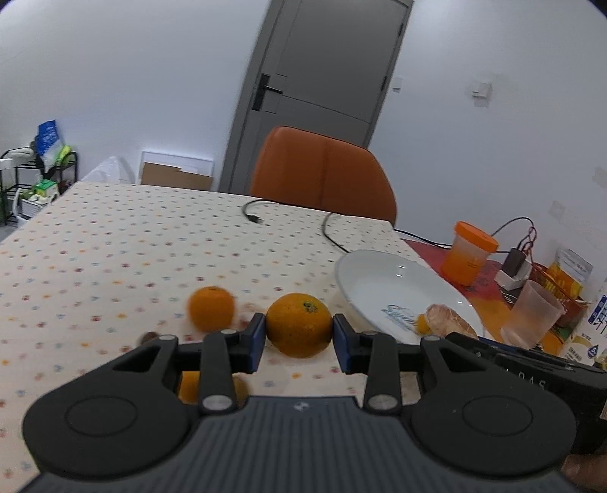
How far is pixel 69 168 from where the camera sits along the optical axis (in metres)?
1.277

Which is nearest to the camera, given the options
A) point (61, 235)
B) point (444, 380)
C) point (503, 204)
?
point (444, 380)

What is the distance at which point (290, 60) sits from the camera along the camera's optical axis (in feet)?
4.564

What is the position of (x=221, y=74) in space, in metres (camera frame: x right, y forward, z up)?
(-0.462, 1.355, 1.039)

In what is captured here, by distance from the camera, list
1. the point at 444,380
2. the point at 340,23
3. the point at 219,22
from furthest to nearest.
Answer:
the point at 340,23
the point at 219,22
the point at 444,380

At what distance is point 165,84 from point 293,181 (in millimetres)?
1260

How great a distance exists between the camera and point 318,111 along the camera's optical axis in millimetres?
1594

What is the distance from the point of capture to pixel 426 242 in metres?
0.679

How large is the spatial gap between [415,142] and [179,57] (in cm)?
142.3

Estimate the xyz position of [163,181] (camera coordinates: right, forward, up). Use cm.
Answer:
(-81.9, 150.4, 42.5)

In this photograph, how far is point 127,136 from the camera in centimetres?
137.3

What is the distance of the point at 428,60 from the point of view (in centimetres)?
119.6

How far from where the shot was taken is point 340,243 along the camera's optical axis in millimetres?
487

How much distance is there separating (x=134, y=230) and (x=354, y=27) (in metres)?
1.810

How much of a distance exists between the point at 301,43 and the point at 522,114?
1.275 m

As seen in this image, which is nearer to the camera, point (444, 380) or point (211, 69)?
point (444, 380)

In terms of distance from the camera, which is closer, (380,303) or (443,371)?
(443,371)

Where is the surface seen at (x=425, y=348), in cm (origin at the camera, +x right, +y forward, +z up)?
(4.4, 9.0, -3.4)

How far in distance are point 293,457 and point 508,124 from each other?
3.940 ft

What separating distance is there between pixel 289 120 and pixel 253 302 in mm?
1552

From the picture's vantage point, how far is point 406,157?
1.396 m

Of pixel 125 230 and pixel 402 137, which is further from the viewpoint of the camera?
pixel 402 137

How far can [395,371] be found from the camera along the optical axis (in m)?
0.074
